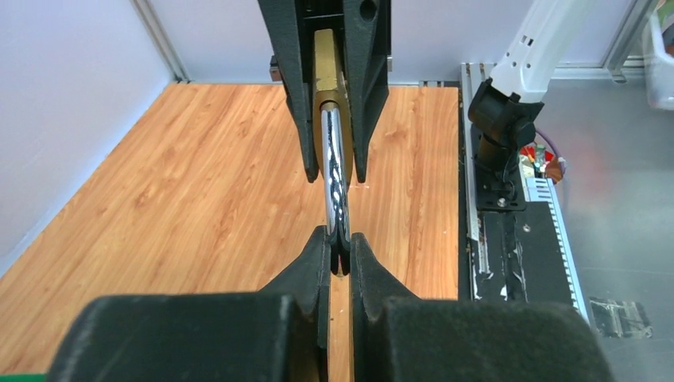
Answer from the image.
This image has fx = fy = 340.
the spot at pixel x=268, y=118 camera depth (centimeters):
72.8
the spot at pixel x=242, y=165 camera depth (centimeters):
64.5
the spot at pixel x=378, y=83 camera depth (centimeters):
20.5
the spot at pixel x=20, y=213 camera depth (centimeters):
57.5
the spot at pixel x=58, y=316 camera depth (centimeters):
48.9
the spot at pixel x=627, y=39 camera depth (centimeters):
65.2
